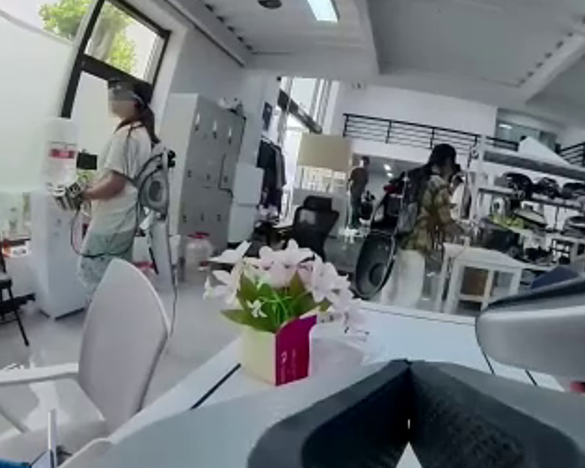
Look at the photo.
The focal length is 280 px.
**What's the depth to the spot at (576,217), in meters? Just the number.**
2.179

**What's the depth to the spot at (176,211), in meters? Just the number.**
2.962

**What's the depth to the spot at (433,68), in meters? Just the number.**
2.892

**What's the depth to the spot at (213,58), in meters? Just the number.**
3.380

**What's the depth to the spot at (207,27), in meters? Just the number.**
2.941

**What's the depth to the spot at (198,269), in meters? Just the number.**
3.094

